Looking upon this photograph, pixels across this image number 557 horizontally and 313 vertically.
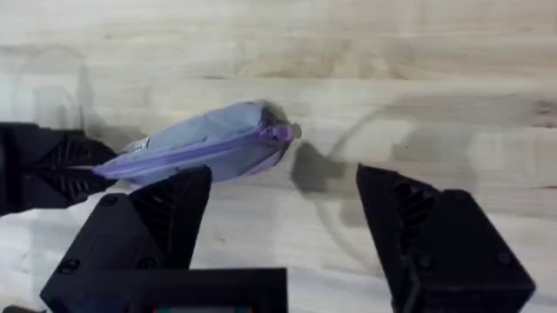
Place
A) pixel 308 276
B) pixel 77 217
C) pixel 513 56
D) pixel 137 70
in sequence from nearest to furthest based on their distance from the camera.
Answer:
pixel 513 56 → pixel 308 276 → pixel 137 70 → pixel 77 217

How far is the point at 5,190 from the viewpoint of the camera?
1.083ft

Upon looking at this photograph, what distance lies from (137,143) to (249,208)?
0.154m

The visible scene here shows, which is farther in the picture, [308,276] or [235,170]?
[308,276]

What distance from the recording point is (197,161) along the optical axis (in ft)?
1.068

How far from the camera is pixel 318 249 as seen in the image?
1.250 ft

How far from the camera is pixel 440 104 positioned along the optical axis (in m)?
0.338

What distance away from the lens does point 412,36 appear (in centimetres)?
34.3

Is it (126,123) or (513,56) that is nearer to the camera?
(513,56)

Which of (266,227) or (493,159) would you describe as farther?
(266,227)

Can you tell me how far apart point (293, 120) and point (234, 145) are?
9.2cm

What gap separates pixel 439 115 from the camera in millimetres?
339

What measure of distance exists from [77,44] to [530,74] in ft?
1.867

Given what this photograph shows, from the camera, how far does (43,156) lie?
0.343 metres

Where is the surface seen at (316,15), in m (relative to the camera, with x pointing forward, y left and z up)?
(0.369, -0.039, 0.159)

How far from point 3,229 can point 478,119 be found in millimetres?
705

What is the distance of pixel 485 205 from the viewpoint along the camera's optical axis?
13.04 inches

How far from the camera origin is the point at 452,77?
334 millimetres

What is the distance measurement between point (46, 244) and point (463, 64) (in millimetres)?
629

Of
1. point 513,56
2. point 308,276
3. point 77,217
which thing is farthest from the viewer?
point 77,217

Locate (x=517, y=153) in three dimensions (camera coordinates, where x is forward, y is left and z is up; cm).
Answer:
(32.1, -23.7, -0.2)

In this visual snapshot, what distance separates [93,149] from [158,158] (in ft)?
0.281

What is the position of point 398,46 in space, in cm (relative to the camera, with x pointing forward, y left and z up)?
(34.7, -12.6, 11.5)
